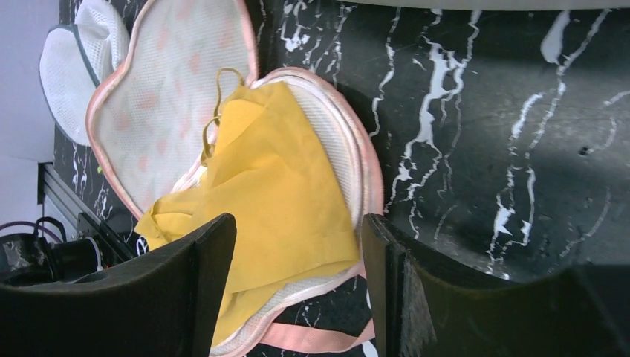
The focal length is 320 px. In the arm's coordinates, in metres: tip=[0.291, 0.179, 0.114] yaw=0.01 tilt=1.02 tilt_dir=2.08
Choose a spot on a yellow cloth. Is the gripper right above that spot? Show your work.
Yellow cloth: pixel (270, 184)
Where the gripper would land: (386, 202)
Offset right in the image ≈ -0.085 m
Offset up in the image ≈ 0.013 m
Image right, in the arm's axes = (cos(yaw), sin(yaw)) = (cos(0.01), sin(0.01)) = (1.000, 0.010)
Image up, in the arm's axes = (-sin(yaw), cos(yaw)) = (-0.010, 1.000)
Move = offset right × image right + offset up × image up = -0.085 × (1.000, 0.010) + 0.013 × (-0.010, 1.000) = (-0.085, 0.012) m
Target = tip + move = (0.291, 0.179) + (-0.085, 0.012) = (0.206, 0.191) m
Length of the move = √((-0.085)² + 0.012²) = 0.086 m
Lined up (within 0.02 m)? 0.086 ≥ 0.02, so no
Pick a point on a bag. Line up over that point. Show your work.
Bag: pixel (151, 104)
Where the gripper would land: (386, 202)
Offset right in the image ≈ -0.298 m
Offset up in the image ≈ 0.104 m
Image right, in the arm's axes = (cos(yaw), sin(yaw)) = (cos(0.01), sin(0.01)) = (1.000, 0.010)
Image up, in the arm's axes = (-sin(yaw), cos(yaw)) = (-0.010, 1.000)
Move = offset right × image right + offset up × image up = -0.298 × (1.000, 0.010) + 0.104 × (-0.010, 1.000) = (-0.299, 0.101) m
Target = tip + move = (0.291, 0.179) + (-0.299, 0.101) = (-0.008, 0.280) m
Length of the move = √((-0.299)² + 0.101²) = 0.316 m
Lined up to begin with (within 0.02 m)? 0.316 ≥ 0.02, so no
